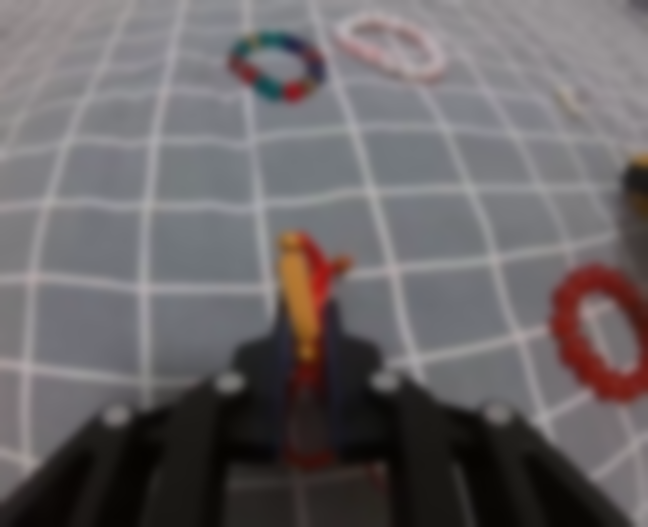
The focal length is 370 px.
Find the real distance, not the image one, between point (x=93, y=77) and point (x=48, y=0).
Around 27.3 cm
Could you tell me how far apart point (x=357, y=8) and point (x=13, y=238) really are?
Around 27.5 cm
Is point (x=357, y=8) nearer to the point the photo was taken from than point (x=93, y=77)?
No
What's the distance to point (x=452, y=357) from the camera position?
Around 12.9 cm
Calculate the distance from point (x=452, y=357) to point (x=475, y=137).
Around 11.9 cm
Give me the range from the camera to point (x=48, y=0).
Around 24.7 cm
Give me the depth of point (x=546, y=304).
Around 14.3 cm
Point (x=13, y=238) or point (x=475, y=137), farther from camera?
Point (x=475, y=137)
